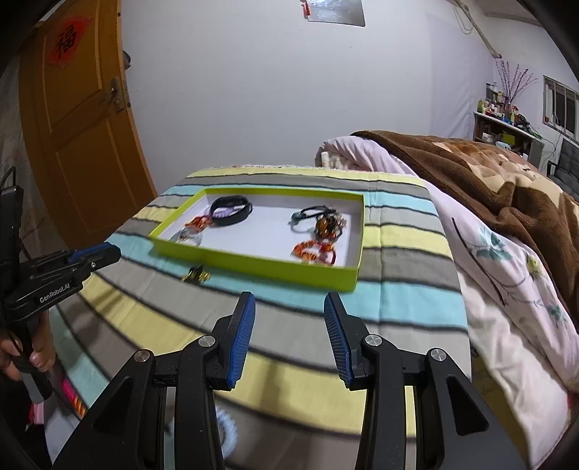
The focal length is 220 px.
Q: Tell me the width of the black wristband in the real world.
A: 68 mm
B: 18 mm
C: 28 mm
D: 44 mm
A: A
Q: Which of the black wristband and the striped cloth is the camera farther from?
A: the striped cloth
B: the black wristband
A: B
